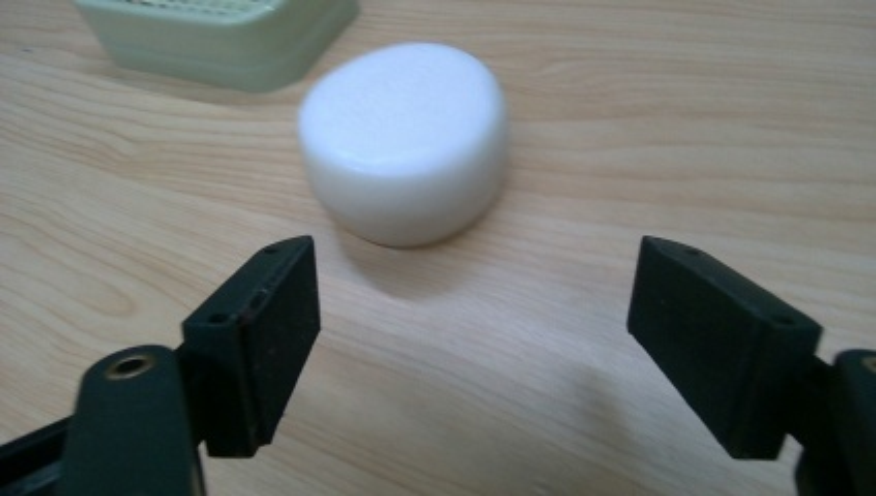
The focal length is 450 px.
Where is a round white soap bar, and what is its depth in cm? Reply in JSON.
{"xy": [403, 129], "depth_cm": 12.7}
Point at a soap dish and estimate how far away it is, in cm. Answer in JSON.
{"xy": [244, 46], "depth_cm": 18.7}
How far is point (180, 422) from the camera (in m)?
0.051
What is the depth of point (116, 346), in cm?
13.9
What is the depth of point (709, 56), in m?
0.185
